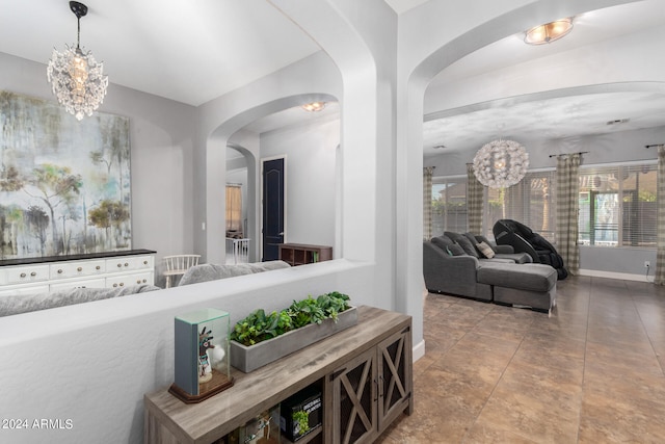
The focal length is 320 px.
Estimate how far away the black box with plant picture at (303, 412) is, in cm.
130.0
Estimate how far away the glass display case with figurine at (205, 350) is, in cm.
110.4
